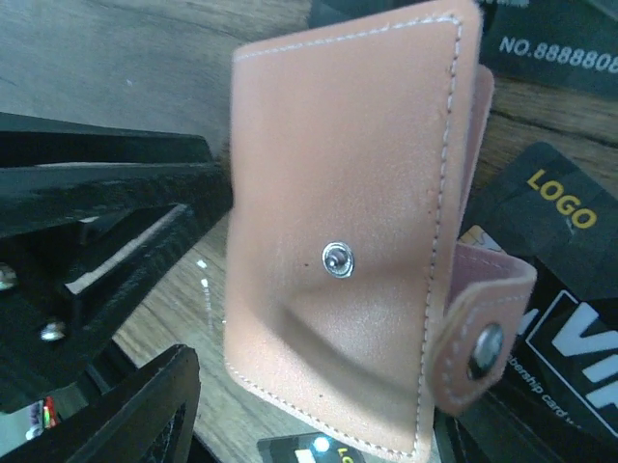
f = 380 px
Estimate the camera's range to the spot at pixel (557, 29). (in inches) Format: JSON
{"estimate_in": 2.9}
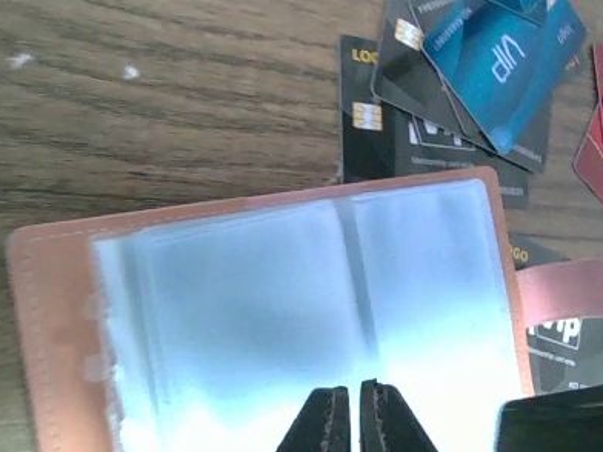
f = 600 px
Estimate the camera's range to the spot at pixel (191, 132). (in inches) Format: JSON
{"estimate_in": 6.6}
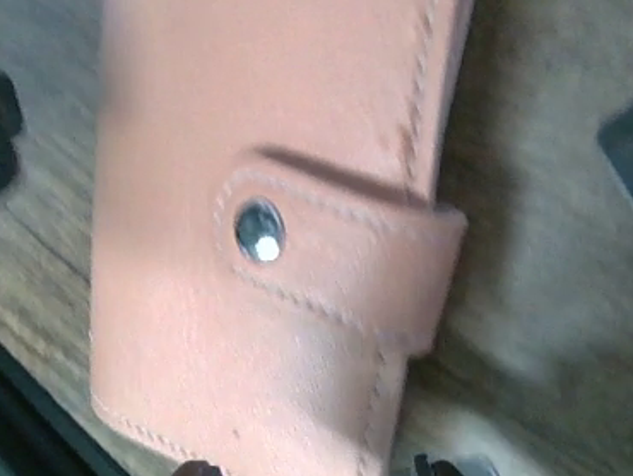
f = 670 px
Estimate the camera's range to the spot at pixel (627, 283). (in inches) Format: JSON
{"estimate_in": 3.8}
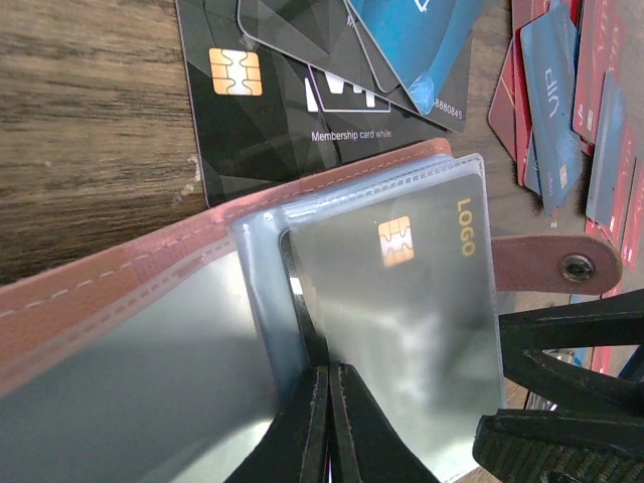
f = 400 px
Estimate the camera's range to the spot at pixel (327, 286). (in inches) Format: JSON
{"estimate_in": 3.4}
